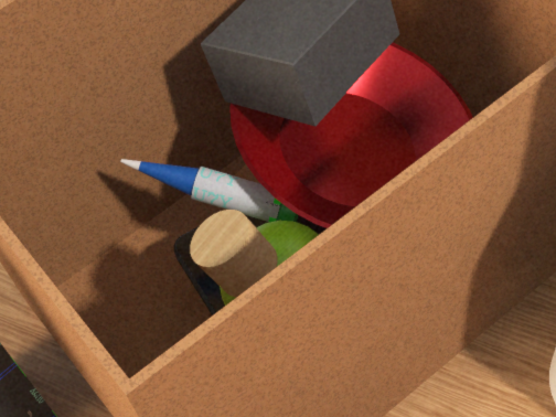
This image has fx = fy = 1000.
Q: distance between the marker seen at x=218, y=190 and the spot at x=528, y=297?
1. 0.202 m
2. 0.093 m
1
Compute the depth of the marker seen at x=218, y=190 in camera coordinates.
1. 0.360 m
2. 0.527 m
2
Depth reading at the box seen at x=302, y=40?
1. 0.228 m
2. 0.479 m
2
Would the spot at x=466, y=66 be farther from the viewpoint than the cylinder seen at x=232, y=252?
1. Yes
2. No
1
From where the camera sits, does the spot at x=120, y=104 lie nearer than the spot at x=484, y=148?
1. Yes
2. No
2
Find the depth of the spot at x=528, y=297.
1. 0.596 m
2. 0.317 m
1
